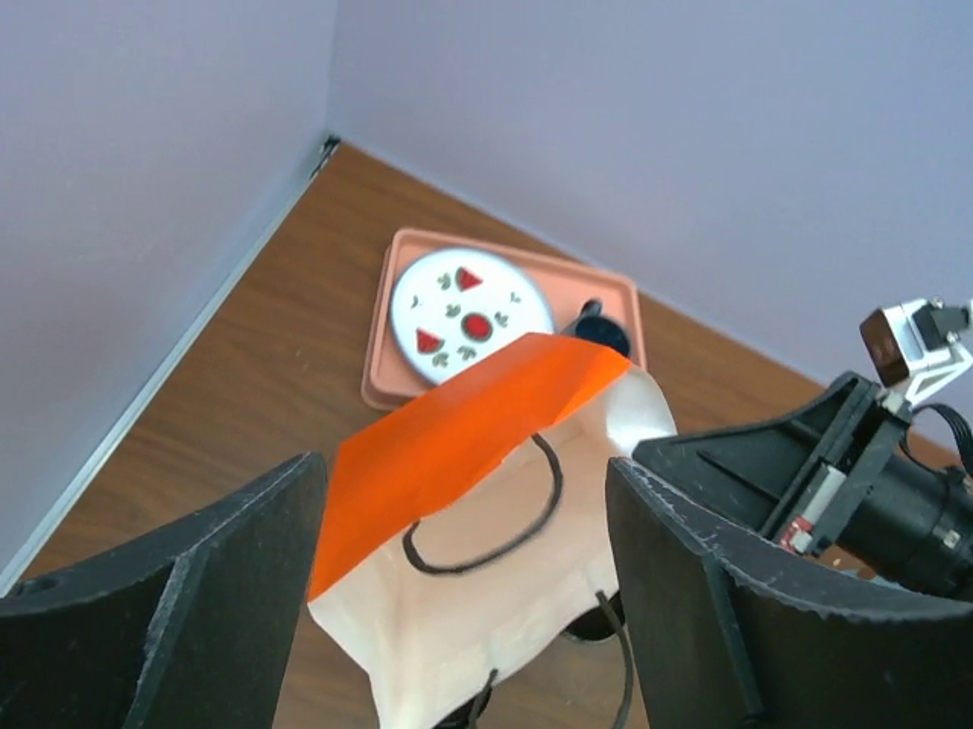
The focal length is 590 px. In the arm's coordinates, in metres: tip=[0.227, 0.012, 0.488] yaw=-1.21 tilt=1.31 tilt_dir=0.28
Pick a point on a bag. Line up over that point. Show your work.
Bag: at (453, 463)
Going straight down, the gripper lands at: (335, 609)
Error right in the picture ~ 0.030 m
Error up in the picture ~ 0.043 m
Picture right, in the arm's axes = (cos(yaw), sin(yaw)) = (cos(-1.21), sin(-1.21)) = (0.353, -0.936)
Picture up, in the arm's axes = (-sin(yaw), cos(yaw)) = (0.936, 0.353)
Move = error right * picture right + error up * picture up = 0.030 * (0.353, -0.936) + 0.043 * (0.936, 0.353) = (0.051, -0.013) m
Goal = tip + move = (0.227, 0.012) + (0.051, -0.013) = (0.278, -0.001) m
Distance to move = sqrt(0.051**2 + (-0.013)**2) = 0.053 m
Lined up before moving (within 0.02 m)? 0.053 >= 0.02, so no
